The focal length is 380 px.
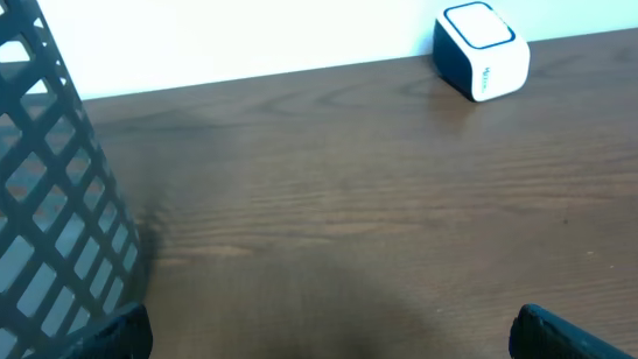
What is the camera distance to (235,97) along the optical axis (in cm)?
55.7

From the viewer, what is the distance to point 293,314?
0.299m

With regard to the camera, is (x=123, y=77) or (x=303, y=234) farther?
(x=123, y=77)

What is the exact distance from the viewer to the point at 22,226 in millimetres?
186

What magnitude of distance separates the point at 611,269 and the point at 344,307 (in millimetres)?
221

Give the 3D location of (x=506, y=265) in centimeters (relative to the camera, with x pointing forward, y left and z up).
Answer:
(31.2, -15.8, -7.2)

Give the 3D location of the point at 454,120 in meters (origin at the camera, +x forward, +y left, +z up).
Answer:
(0.466, -0.167, 0.073)

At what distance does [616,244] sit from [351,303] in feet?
0.771

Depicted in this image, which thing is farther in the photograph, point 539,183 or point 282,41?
point 282,41

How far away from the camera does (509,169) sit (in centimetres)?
39.5

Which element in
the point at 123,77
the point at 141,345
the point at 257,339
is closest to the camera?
the point at 141,345

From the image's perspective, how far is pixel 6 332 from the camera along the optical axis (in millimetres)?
182

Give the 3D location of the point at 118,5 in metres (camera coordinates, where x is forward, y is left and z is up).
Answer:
(0.514, 0.267, 0.232)

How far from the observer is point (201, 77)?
59.2cm

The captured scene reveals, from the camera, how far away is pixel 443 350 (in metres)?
0.265

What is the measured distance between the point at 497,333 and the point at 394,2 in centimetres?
45.7

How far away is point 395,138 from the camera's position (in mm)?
452

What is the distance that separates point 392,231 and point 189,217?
0.204 m

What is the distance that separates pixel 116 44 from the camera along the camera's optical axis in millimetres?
548

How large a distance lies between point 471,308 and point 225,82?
1.564ft

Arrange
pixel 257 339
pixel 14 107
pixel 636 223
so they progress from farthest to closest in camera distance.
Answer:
pixel 636 223 → pixel 257 339 → pixel 14 107

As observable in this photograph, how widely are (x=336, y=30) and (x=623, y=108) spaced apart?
0.387 metres

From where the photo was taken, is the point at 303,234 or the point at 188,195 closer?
the point at 303,234
